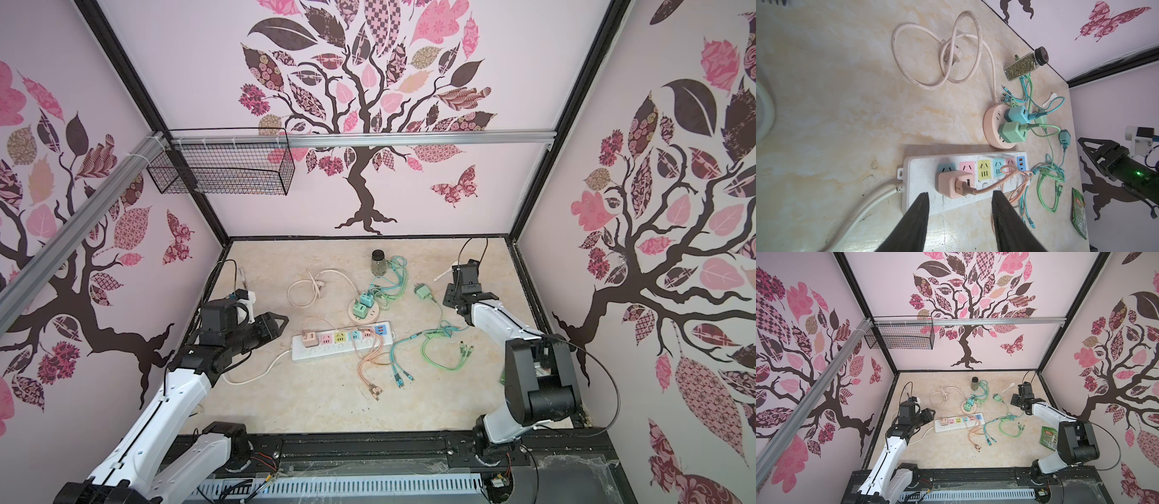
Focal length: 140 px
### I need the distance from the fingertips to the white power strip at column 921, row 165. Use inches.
around 4.9 inches

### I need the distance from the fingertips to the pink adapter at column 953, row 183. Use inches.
around 3.5 inches

